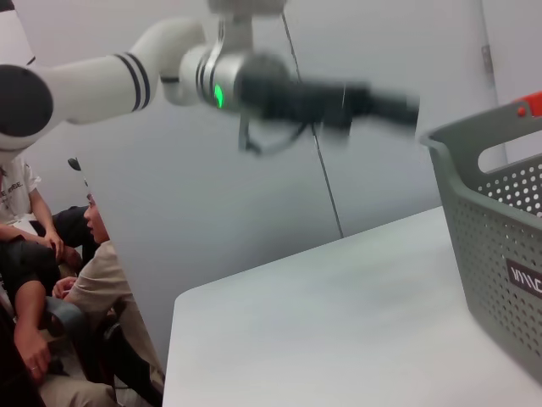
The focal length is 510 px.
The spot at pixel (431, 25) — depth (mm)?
Approximately 817 mm.
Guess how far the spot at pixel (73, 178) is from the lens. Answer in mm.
Somewhere near 2368 mm.
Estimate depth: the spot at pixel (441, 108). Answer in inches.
The camera is 33.7 in from the spot at pixel (441, 108).
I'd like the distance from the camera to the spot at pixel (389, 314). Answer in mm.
About 585 mm from the camera.
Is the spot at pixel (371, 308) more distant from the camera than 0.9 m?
No
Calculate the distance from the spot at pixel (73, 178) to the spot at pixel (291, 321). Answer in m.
Around 1.996 m.
